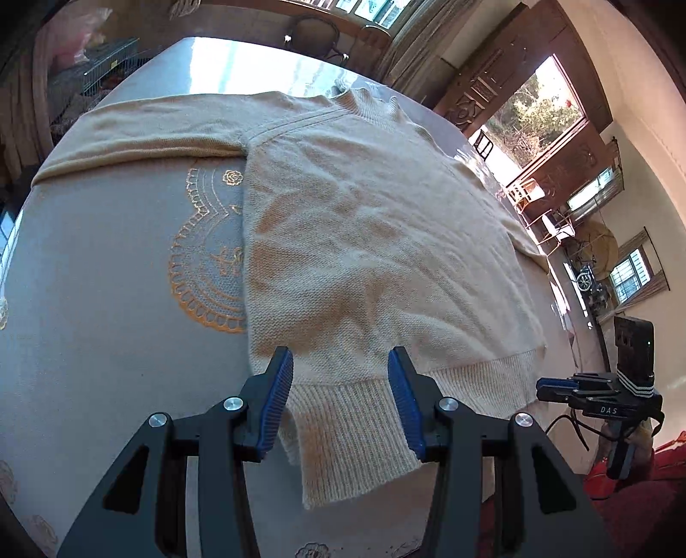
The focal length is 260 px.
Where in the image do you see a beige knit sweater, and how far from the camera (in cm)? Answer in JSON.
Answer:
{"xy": [368, 239], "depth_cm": 23.3}

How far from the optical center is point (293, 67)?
40.7 cm

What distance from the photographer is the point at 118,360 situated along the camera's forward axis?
0.355ft

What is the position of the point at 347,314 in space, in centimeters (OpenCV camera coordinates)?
(0.7, 2.0, 19.0)

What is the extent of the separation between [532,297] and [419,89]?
2.618m

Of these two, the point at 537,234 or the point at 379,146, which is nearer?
the point at 379,146

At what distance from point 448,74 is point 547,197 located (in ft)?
8.888

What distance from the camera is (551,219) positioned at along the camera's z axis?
10.133 ft

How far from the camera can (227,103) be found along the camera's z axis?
247 mm

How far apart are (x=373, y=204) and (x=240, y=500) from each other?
26.3 cm

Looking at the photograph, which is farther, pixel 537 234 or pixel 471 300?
pixel 537 234

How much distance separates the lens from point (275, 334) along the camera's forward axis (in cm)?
16.1

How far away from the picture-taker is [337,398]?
15.8 cm

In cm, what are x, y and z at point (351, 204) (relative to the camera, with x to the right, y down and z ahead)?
(1.4, -8.0, 24.6)

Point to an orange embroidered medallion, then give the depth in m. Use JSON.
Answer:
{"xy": [209, 275], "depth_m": 0.159}

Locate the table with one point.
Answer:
(97, 301)

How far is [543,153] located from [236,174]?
15.056 feet

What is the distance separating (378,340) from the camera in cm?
19.0

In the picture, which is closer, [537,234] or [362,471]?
[362,471]

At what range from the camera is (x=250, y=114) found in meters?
0.253
